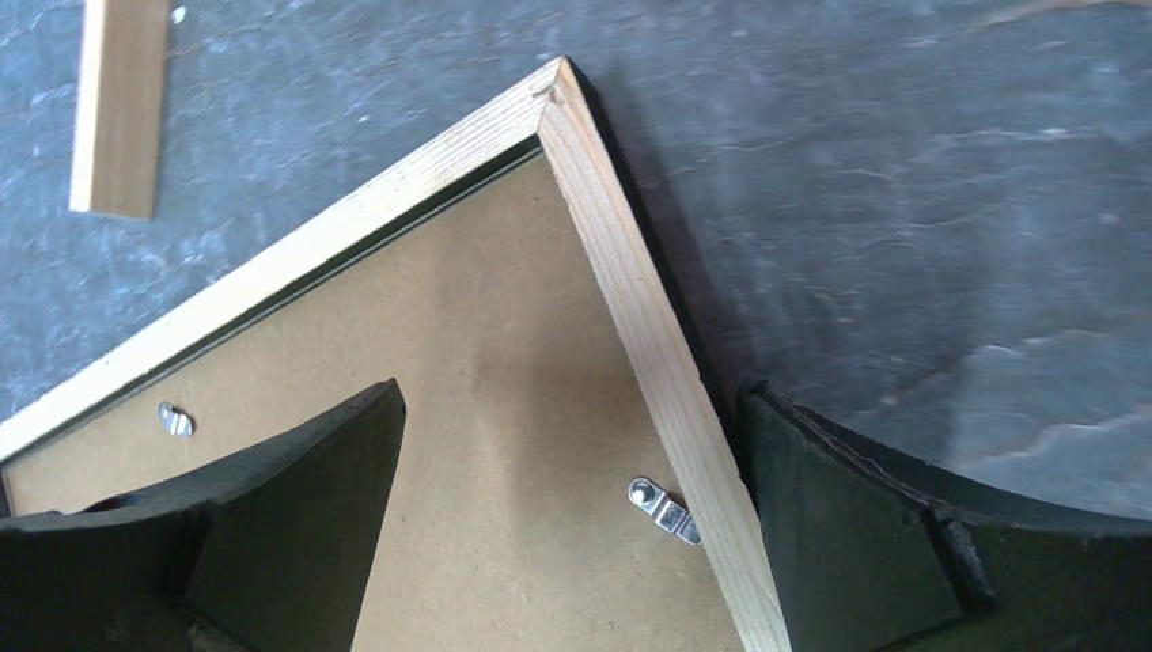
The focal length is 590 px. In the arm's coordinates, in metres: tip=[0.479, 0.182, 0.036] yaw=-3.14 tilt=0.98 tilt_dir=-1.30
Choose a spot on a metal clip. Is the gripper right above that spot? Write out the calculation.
Metal clip: at (650, 496)
Going straight down, the gripper lands at: (589, 389)
Offset right in the image ~ 0.017 m
Offset up in the image ~ -0.029 m
Image right, in the arm's axes = (cos(yaw), sin(yaw)) = (cos(-3.14), sin(-3.14)) = (-1.000, -0.002)
Image up, in the arm's axes = (-sin(yaw), cos(yaw)) = (0.002, -1.000)
Move = offset right * image right + offset up * image up = 0.017 * (-1.000, -0.002) + (-0.029) * (0.002, -1.000) = (-0.017, 0.029) m
Goal = tip + move = (0.479, 0.182) + (-0.017, 0.029) = (0.462, 0.211) m
Length of the move = sqrt((-0.017)**2 + 0.029**2) = 0.034 m
Lined up (within 0.02 m)? 0.034 >= 0.02, so no
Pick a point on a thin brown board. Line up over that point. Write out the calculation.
Thin brown board: at (106, 71)
Going straight down, the gripper lands at: (589, 389)
Offset right in the image ~ -0.193 m
Offset up in the image ~ 0.119 m
Image right, in the arm's axes = (cos(yaw), sin(yaw)) = (cos(-3.14), sin(-3.14)) = (-1.000, -0.002)
Image up, in the arm's axes = (-sin(yaw), cos(yaw)) = (0.002, -1.000)
Move = offset right * image right + offset up * image up = -0.193 * (-1.000, -0.002) + 0.119 * (0.002, -1.000) = (0.193, -0.119) m
Goal = tip + move = (0.479, 0.182) + (0.193, -0.119) = (0.672, 0.063) m
Length of the move = sqrt(0.193**2 + (-0.119)**2) = 0.227 m
Already lined up (within 0.02 m)? 0.227 >= 0.02, so no
